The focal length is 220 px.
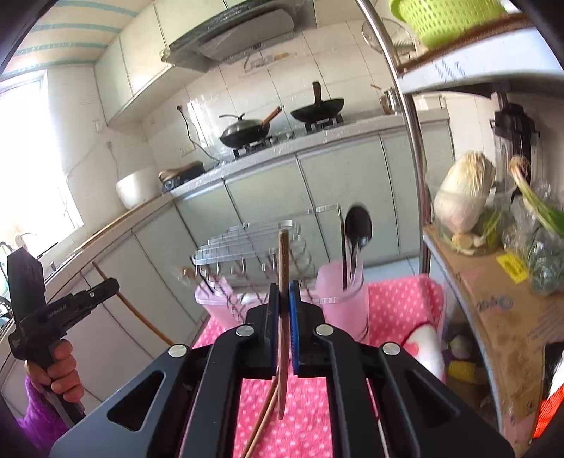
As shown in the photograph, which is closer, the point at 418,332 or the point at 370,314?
the point at 418,332

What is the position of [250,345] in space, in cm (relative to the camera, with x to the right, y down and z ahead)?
(-1.2, 4.3, 7.5)

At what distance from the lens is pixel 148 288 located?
2.924ft

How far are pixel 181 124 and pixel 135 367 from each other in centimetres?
173.5

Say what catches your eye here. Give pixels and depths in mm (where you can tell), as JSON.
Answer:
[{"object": "black spoon", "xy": [358, 224], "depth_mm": 246}, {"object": "cabbage", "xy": [461, 197], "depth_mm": 312}, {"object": "cardboard box", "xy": [493, 309]}]

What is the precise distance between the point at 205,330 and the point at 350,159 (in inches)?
34.30

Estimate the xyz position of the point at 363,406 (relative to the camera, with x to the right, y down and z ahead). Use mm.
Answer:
(22, 47, 42)

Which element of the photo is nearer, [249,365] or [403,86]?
[249,365]

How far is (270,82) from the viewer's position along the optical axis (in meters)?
1.25

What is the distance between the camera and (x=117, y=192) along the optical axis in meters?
1.27

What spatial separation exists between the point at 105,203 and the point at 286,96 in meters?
1.49

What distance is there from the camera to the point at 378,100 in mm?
1171

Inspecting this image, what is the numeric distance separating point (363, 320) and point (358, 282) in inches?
3.10

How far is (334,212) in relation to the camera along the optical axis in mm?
1046

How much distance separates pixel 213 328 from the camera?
18.68 inches

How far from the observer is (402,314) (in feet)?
1.09

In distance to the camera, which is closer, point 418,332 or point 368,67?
point 418,332

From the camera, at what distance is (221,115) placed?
142.5 centimetres
